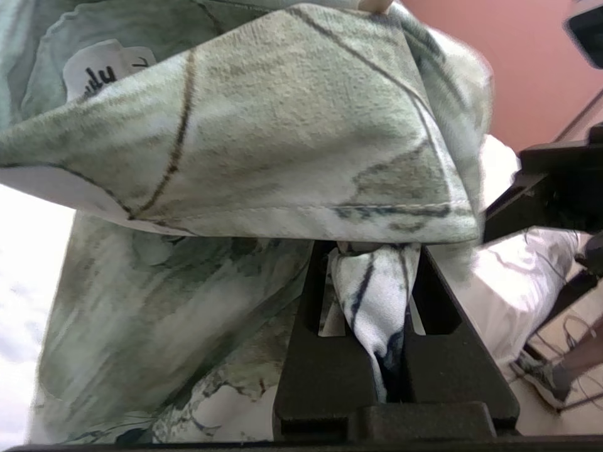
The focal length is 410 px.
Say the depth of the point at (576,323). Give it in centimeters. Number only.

233.4

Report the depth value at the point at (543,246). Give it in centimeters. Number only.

117.1

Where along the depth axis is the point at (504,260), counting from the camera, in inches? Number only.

41.6

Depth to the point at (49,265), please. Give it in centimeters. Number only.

48.3

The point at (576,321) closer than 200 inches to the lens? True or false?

True.

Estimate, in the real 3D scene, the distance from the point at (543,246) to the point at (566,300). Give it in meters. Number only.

0.350

